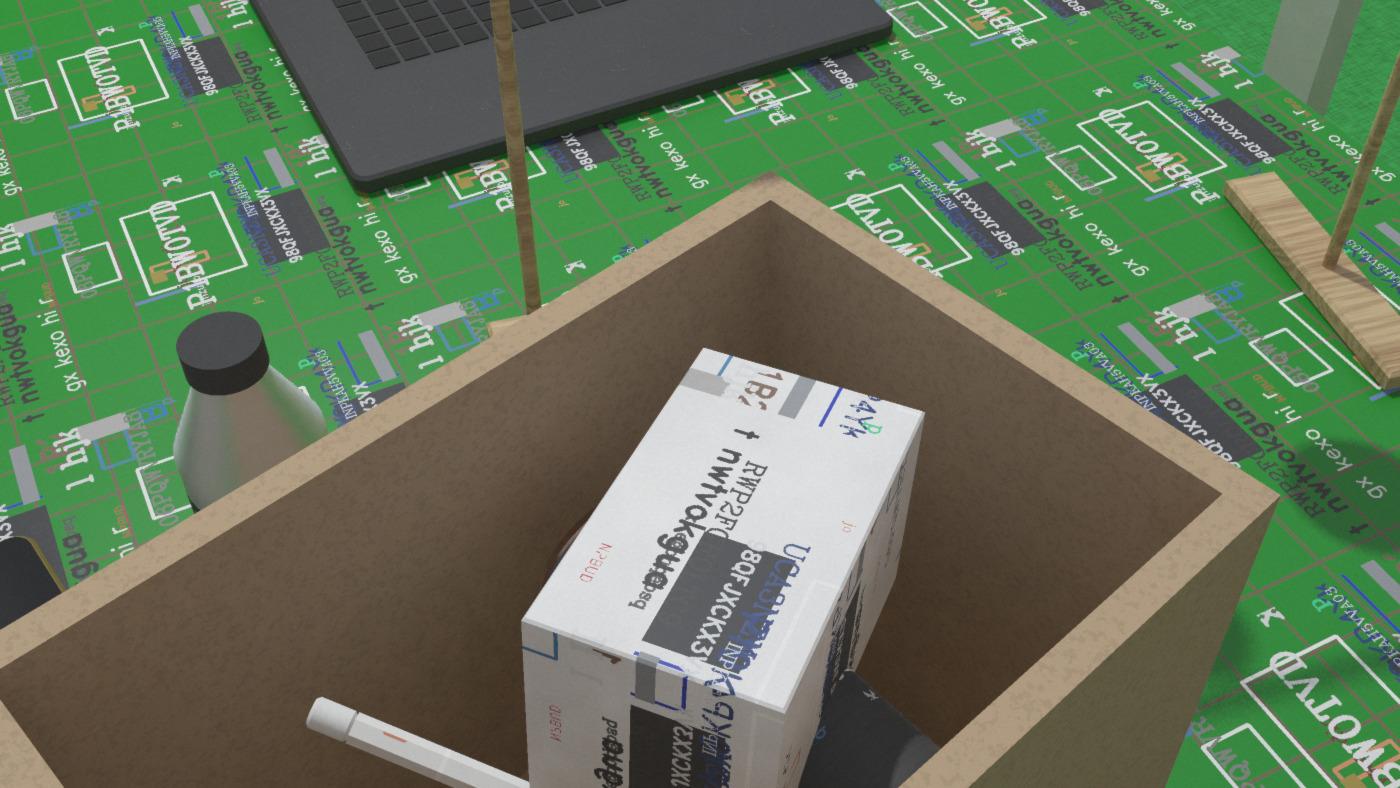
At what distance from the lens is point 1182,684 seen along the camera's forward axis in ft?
1.558

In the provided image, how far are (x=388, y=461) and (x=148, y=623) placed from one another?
0.261 feet

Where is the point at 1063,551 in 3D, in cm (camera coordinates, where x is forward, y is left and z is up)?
(50.1, -11.6, -5.0)

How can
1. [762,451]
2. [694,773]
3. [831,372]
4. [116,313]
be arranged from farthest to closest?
[116,313]
[831,372]
[762,451]
[694,773]

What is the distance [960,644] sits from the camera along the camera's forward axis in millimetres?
576

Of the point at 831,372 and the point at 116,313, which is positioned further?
the point at 116,313

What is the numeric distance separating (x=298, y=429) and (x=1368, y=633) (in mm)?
450

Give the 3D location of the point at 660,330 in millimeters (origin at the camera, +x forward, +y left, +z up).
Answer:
(521, 13, 21)

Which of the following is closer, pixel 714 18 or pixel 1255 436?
pixel 1255 436

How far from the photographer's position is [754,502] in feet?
1.421

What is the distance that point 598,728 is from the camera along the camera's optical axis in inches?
16.28

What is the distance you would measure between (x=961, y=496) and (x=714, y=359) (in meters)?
0.107

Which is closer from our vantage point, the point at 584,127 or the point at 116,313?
the point at 116,313

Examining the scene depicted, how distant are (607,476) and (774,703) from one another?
0.179 meters

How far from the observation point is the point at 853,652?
1.529 ft

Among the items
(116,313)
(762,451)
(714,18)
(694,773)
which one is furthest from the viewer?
(714,18)

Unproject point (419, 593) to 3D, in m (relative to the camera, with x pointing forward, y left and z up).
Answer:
(0.505, 0.090, -0.064)

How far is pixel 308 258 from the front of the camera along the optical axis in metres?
0.842

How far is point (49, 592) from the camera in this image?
0.677 meters

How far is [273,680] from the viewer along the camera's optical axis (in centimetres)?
47.6

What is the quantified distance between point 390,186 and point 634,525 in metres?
0.506

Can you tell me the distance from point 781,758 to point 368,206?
556 millimetres

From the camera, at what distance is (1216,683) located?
2.132 ft
